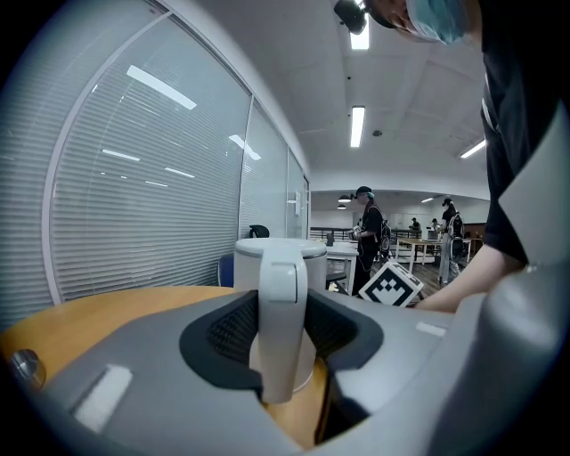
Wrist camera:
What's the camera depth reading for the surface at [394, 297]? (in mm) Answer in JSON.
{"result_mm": 136}
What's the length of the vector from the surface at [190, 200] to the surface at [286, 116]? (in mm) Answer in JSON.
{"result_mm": 2473}
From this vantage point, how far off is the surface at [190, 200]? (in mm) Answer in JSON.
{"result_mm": 654}
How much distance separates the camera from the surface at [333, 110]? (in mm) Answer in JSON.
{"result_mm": 2410}
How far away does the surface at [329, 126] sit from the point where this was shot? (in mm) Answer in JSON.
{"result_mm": 2933}
